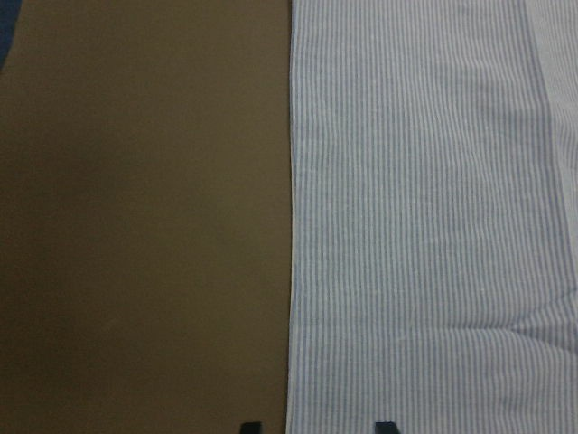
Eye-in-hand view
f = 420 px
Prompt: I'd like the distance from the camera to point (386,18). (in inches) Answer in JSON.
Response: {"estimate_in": 9.7}

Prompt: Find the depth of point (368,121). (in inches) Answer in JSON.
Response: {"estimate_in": 9.2}

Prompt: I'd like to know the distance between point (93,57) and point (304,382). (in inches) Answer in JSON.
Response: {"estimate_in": 7.6}

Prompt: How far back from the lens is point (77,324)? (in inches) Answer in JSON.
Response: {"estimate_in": 7.3}

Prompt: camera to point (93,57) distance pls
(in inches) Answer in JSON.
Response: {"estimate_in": 8.5}

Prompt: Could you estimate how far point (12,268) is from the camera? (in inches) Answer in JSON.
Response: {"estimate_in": 7.3}

